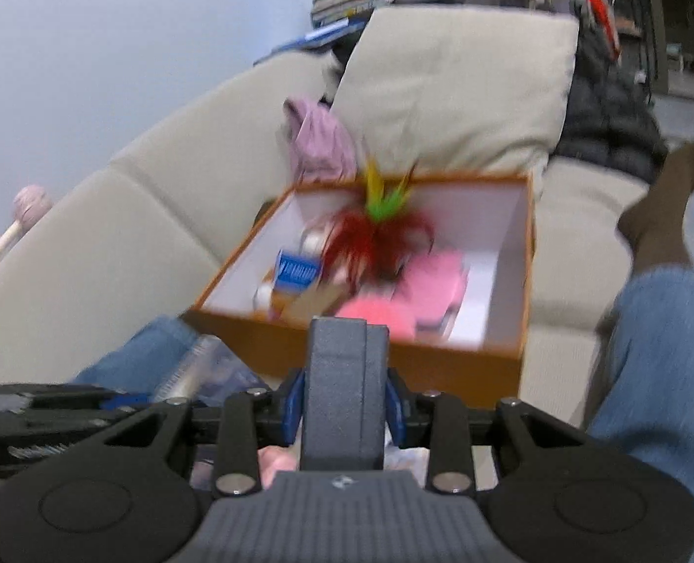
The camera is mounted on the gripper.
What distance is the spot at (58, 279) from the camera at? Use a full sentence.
From the viewpoint of this photo, the spot at (58, 279) is 39.0 cm away.
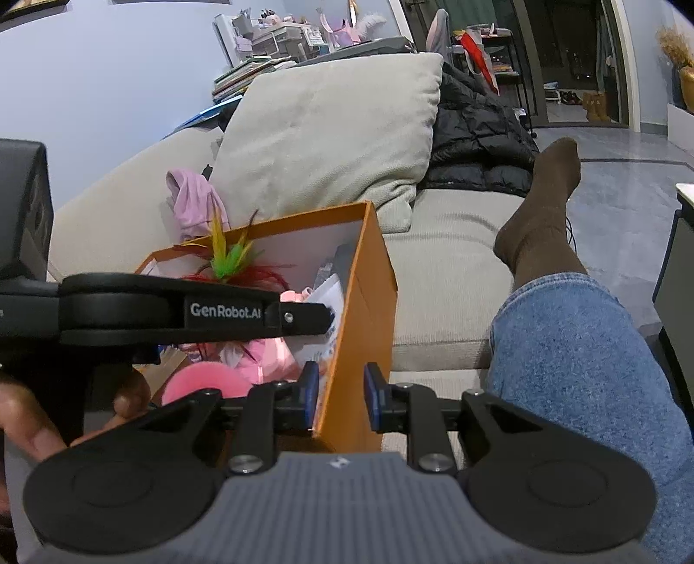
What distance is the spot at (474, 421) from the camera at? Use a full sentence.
From the viewpoint of this photo, the spot at (474, 421) is 7.4 cm away.
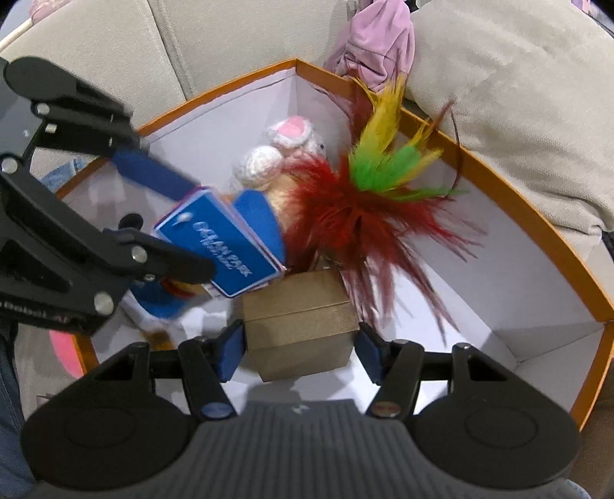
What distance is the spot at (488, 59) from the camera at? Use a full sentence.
From the viewpoint of this photo, the spot at (488, 59) is 22.9 cm away.
